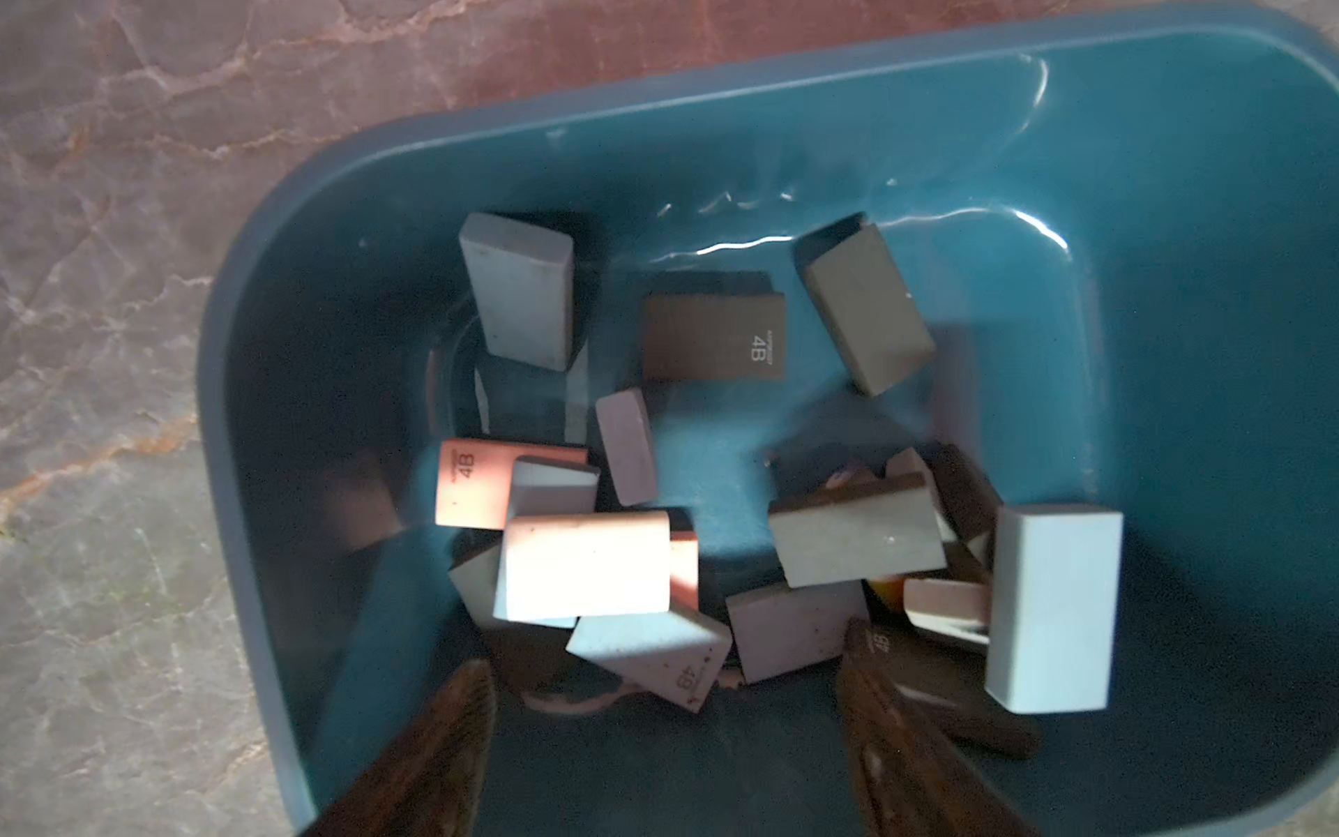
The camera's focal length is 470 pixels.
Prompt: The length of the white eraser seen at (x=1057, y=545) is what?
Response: Probably 4.6 centimeters.

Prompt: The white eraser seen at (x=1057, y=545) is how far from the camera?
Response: 10.7 centimeters or so.

